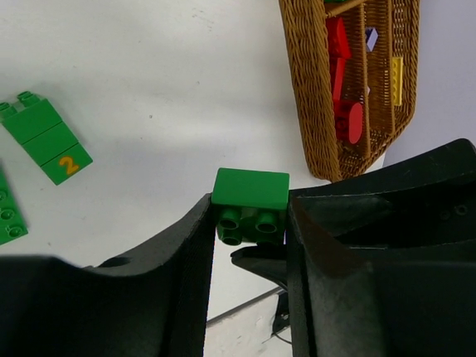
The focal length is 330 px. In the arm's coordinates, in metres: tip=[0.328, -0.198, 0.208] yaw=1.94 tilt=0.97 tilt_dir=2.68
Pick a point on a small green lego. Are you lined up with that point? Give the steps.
Small green lego: pixel (250, 188)
Spot straight below the gripper: (91, 135)
Gap right in the picture ≈ -0.010 m (measured in the arm's xy plane; from this camera angle, the point appears right of the landing spot)
Gap up in the picture ≈ 0.010 m (measured in the arm's xy plane; from this camera angle, the point appears below the landing spot)
Picture right, in the arm's axes = (cos(yaw), sin(yaw)) = (cos(1.94), sin(1.94)) = (-0.361, 0.933)
Picture up, in the arm's axes = (-sin(yaw), cos(yaw)) = (-0.933, -0.361)
Move = gap right × picture right + gap up × picture up = -0.010 × (-0.361, 0.933) + 0.010 × (-0.933, -0.361) = (-0.006, -0.013) m
Goal = tip + move = (0.328, -0.198) + (-0.006, -0.013) = (0.322, -0.211) m
Length of the move = √((-0.006)² + (-0.013)²) = 0.014 m
Lined up (within 0.02 m)? 0.014 < 0.02, so yes
